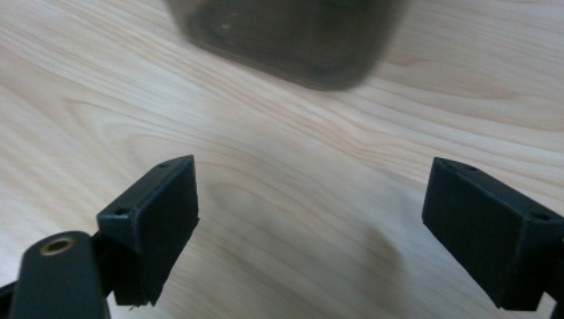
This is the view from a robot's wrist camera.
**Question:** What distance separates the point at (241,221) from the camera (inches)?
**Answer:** 4.7

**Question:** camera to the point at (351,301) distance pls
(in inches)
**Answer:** 4.1

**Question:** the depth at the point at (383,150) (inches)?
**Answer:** 5.4

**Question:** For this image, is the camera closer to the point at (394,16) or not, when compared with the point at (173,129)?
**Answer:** no

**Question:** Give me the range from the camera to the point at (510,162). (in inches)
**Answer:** 5.2

